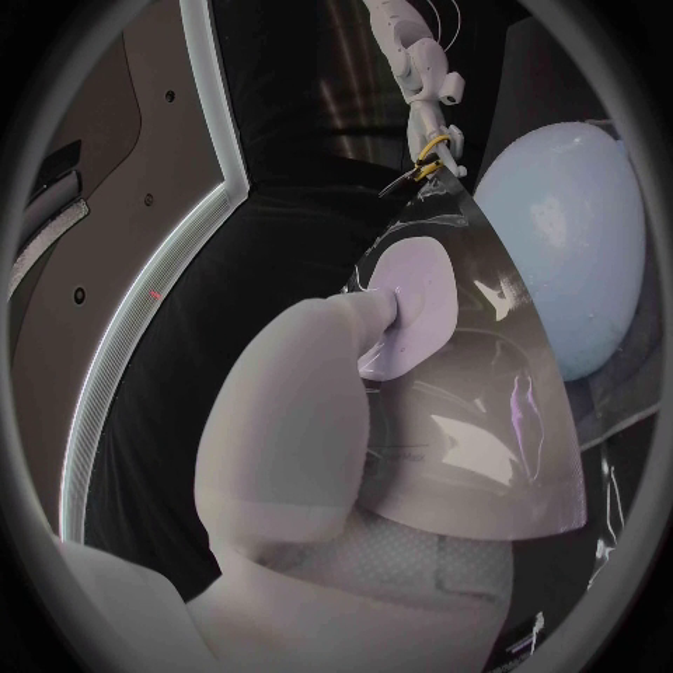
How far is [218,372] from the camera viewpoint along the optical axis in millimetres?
728

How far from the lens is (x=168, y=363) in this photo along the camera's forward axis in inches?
29.70

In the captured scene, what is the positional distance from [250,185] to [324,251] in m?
1.070

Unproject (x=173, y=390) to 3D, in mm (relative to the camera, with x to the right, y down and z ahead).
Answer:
(-787, 203, 695)

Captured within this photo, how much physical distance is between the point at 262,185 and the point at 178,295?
3.236 ft

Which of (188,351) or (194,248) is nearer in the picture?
(188,351)

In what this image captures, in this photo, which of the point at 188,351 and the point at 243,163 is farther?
the point at 243,163

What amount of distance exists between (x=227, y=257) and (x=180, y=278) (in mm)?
406

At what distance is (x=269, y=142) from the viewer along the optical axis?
1.067 meters

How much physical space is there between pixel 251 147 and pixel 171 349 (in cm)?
131.6

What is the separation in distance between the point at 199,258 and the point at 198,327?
0.542 meters

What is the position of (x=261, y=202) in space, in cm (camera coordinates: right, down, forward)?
(-61.4, -86.9, 131.5)

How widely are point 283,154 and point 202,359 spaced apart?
4.027 ft

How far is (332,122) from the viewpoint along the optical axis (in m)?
0.883

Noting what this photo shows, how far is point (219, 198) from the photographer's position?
3.801 ft

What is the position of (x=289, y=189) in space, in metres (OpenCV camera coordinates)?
(-0.379, -0.927, 1.298)

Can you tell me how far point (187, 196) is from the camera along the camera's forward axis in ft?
3.007

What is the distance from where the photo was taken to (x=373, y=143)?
902 mm

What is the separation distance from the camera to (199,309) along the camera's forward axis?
894 mm

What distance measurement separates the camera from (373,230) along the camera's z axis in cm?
100.5

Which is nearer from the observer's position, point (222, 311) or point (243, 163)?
point (222, 311)
